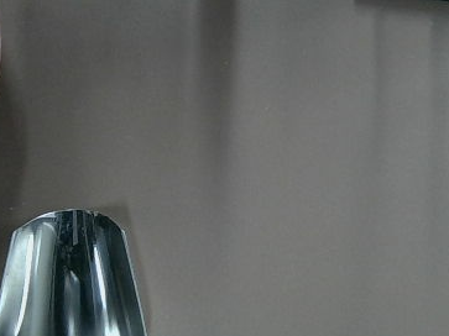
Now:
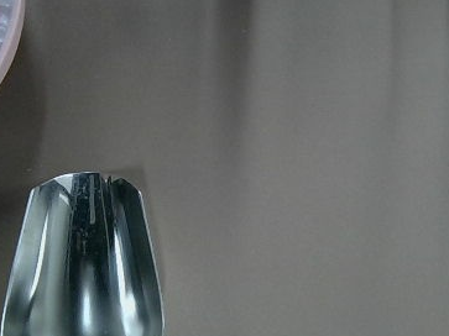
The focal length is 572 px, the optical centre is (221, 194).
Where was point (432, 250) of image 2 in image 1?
[419, 278]
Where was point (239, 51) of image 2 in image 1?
[221, 83]
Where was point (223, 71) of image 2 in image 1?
[206, 103]
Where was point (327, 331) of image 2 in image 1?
out of view
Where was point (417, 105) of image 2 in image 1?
[402, 133]
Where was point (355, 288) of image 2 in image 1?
[343, 319]
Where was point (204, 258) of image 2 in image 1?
[191, 293]
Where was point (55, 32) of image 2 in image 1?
[34, 69]
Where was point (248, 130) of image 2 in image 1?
[232, 163]
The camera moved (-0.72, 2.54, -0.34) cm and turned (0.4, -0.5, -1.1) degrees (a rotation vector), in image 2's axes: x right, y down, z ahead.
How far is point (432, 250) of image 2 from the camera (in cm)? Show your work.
In image 1: (419, 278)
Lens distortion: small
With the camera's turn undone = (419, 278) rotated by (-0.4, 0.5, 1.1) degrees = (423, 286)
Disparity in y = 286 - 250 = 36 px
Pixels from centre = 286 - 194 = 92 px
Depth = (focal length · move down - pixels from centre · move ahead) / disparity = (572 · 2.54 - 92 · (-0.34)) / 36 = (1452.88 - (-31.28)) / 36 = 1484.16 / 36 = 41.2 cm
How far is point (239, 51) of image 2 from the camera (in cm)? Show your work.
In image 1: (221, 83)
Lens distortion: small
With the camera's turn undone = (221, 83) rotated by (-0.4, 0.5, 1.1) degrees = (228, 87)
Disparity in y = 87 - 51 = 36 px
Pixels from centre = 87 - 194 = -107 px
Depth = (focal length · move down - pixels from centre · move ahead) / disparity = (572 · 2.54 - (-107) · (-0.34)) / 36 = (1452.88 - 36.38) / 36 = 1416.5 / 36 = 39.3 cm
